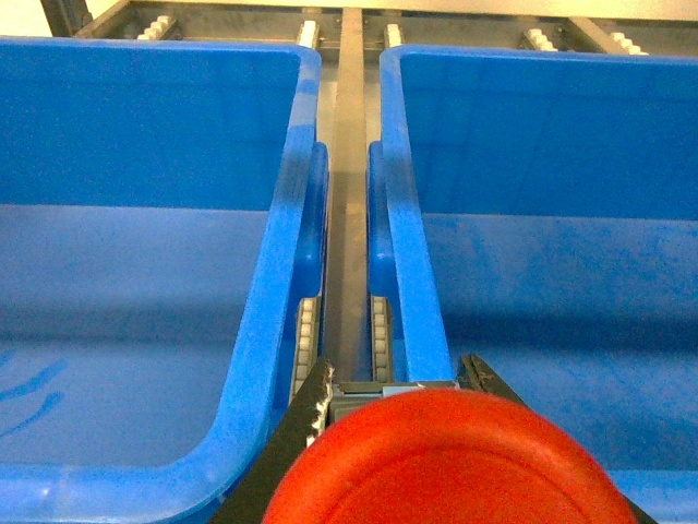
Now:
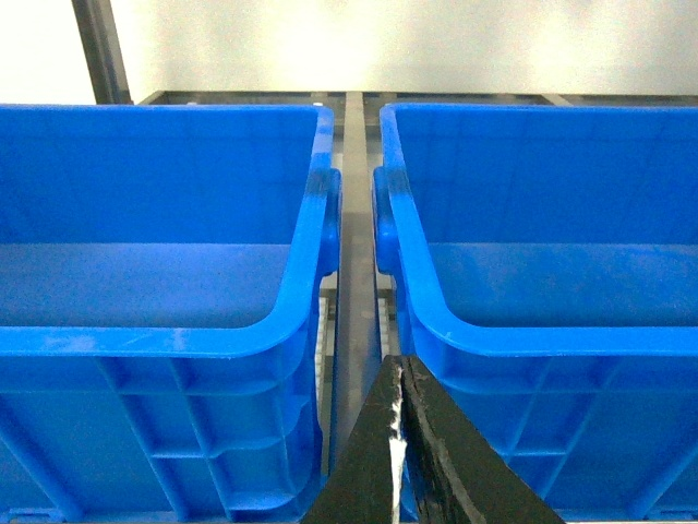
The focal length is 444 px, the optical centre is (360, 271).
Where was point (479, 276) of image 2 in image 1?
[488, 259]
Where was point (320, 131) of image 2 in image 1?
[301, 89]
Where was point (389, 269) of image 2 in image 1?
[384, 295]
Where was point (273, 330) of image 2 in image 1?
[203, 472]
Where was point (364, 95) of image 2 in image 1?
[364, 13]
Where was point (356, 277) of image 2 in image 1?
[346, 261]
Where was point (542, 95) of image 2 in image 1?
[569, 18]
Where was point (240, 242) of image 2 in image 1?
[212, 208]
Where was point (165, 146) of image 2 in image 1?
[109, 93]
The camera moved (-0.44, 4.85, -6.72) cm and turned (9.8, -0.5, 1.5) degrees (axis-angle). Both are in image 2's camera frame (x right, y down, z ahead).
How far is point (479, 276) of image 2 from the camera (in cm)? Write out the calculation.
Match in image 1: (488, 259)
Lens distortion: small
Corrected for the turn = (488, 259) rotated by (-9.8, 0.5, -1.5) degrees = (494, 332)
Disparity in y = 332 − 276 = 56 px
Pixels from centre = 332 − 271 = 61 px
Depth = (focal length × move down − pixels from centre × move ahead) / disparity = (444 × 4.85 − 61 × (-6.72)) / 56 = (2153.4 − (-409.92)) / 56 = 2563.32 / 56 = 45.8 cm
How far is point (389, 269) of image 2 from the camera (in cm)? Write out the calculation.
Match in image 1: (384, 295)
Lens distortion: small
Corrected for the turn = (384, 295) rotated by (-9.8, 0.5, -1.5) degrees = (390, 372)
Disparity in y = 372 − 269 = 103 px
Pixels from centre = 372 − 271 = 101 px
Depth = (focal length × move down − pixels from centre × move ahead) / disparity = (444 × 4.85 − 101 × (-6.72)) / 103 = (2153.4 − (-678.72)) / 103 = 2832.12 / 103 = 27.5 cm
